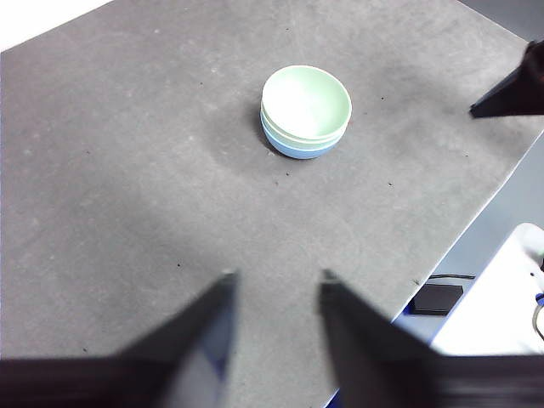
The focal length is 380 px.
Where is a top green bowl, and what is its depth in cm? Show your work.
Pixel: (307, 102)
Edge pixels: (263, 94), (351, 110)
Size in pixels = √((351 - 263)² + (110 - 94)²) = 89 px
True size ≈ 14.1 cm
Distance from the camera = focal length · true size / size in pixels = 380 · 14.1 / 89 = 60.2 cm
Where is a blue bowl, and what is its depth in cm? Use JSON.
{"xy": [293, 152], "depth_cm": 61.2}
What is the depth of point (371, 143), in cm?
67.0
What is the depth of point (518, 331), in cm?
51.3
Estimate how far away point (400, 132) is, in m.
0.69
